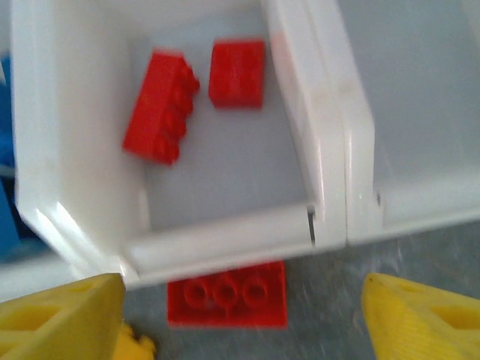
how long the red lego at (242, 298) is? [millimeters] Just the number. 63
